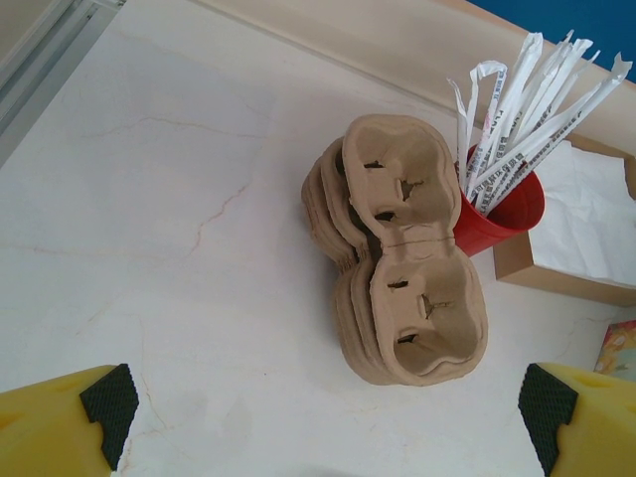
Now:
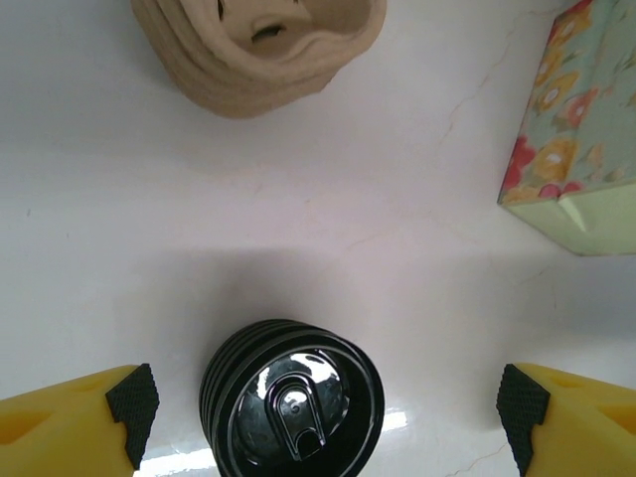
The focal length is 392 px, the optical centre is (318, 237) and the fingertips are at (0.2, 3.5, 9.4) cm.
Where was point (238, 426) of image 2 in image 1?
out of view
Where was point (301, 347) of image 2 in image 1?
out of view
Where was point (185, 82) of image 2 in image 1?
[351, 357]
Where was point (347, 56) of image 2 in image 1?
[460, 374]
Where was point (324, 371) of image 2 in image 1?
out of view
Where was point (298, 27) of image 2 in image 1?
[426, 336]
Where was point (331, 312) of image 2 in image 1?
out of view
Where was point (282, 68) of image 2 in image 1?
[422, 379]
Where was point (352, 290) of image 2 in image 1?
out of view
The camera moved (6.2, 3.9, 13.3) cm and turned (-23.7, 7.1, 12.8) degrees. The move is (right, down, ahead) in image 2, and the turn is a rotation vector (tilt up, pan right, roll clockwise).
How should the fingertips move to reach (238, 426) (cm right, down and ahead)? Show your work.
Same point in image 1: out of view, so can't triangulate
Estimated depth ≈ 19.3 cm
Right of the camera = (x − centre x) × depth ÷ focal length = (238 − 318) × 19.3 ÷ 392 = -3.9 cm
Down from the camera = (y − centre y) × depth ÷ focal length = (426 − 237) × 19.3 ÷ 392 = 9.3 cm
Offset = (right, down, depth) − fingertips = (-3.9, 9.3, 19.3) − (0.2, 3.5, 9.4) = (-4.1, 5.8, 9.9) cm
Would closing now pinch that exact spot? no
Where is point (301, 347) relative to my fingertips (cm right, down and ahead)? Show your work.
Same point in image 1: out of view, so can't triangulate
Estimated depth ≈ 19.1 cm
Right of the camera = (x − centre x) × depth ÷ focal length = (301 − 318) × 19.1 ÷ 392 = -0.8 cm
Down from the camera = (y − centre y) × depth ÷ focal length = (347 − 237) × 19.1 ÷ 392 = 5.4 cm
Offset = (right, down, depth) − fingertips = (-0.8, 5.4, 19.1) − (0.2, 3.5, 9.4) = (-1.0, 1.9, 9.7) cm
Would closing now pinch that exact spot? no
